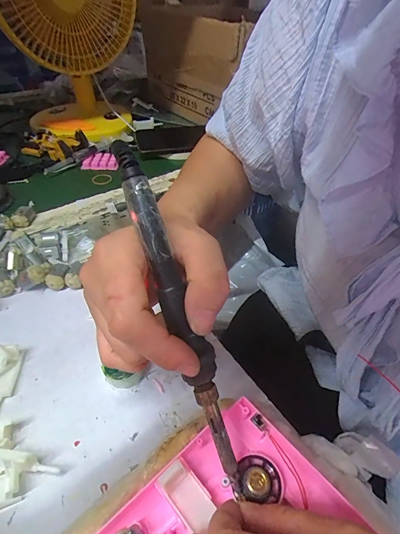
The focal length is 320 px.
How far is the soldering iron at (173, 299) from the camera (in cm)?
17.1
